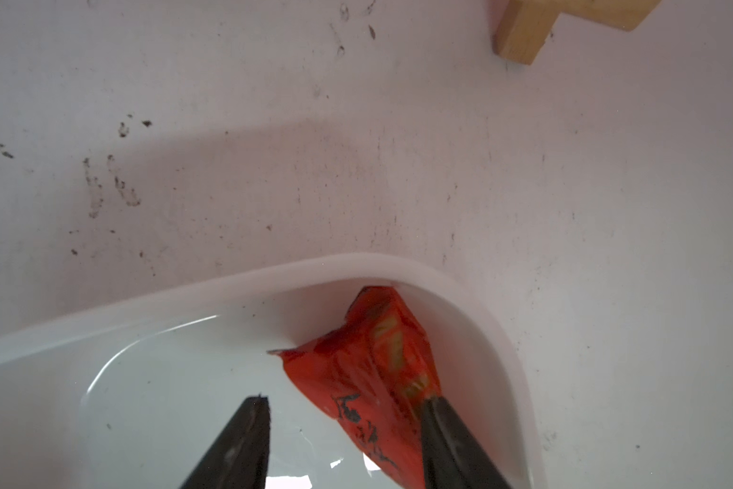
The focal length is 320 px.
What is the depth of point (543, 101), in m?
0.17
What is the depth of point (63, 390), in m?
0.12
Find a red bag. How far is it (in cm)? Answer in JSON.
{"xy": [365, 372], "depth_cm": 10.5}
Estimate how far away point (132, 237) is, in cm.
12.8
